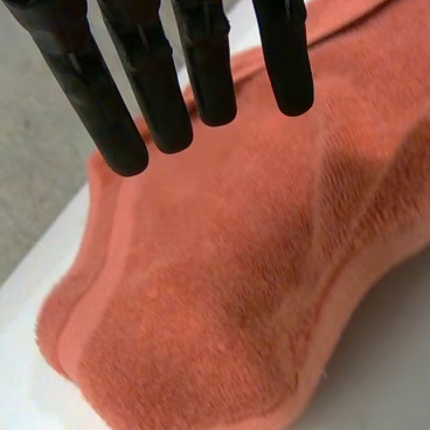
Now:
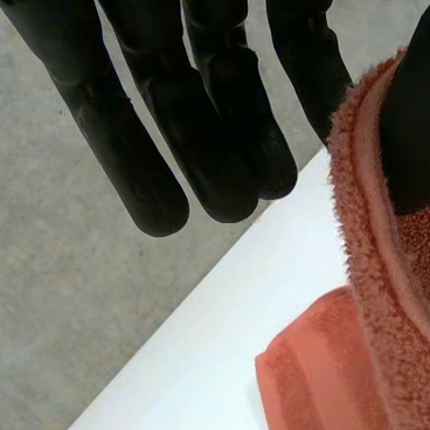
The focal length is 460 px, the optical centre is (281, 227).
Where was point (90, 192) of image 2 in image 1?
out of view
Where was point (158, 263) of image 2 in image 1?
[50, 135]
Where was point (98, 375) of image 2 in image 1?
out of view
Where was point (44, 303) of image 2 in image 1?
out of view
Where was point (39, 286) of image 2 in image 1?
out of view
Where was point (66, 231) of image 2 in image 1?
out of view
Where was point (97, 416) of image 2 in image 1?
out of view
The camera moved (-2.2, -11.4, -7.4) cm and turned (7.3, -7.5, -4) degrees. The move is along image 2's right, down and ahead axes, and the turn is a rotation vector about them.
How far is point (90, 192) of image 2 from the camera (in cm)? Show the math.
Same point in image 1: out of view, so can't triangulate
Estimated depth ≈ 65.1 cm
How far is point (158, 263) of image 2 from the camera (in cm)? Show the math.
Same point in image 1: (50, 135)
Lens distortion: small
Corrected for the turn = (50, 135) rotated by (-7.3, 7.5, 4) degrees = (129, 185)
Parallax in y = 185 − 263 = -78 px
Pixels from centre = 185 − 227 = -42 px
Depth = (focal length × move down − pixels from centre × move ahead) ÷ parallax = (460 × (-11.4) − (-42) × (-7.4)) ÷ (-78) = (-5244 − 310.8) ÷ (-78) = -5554.8 ÷ (-78) = 71.2 cm
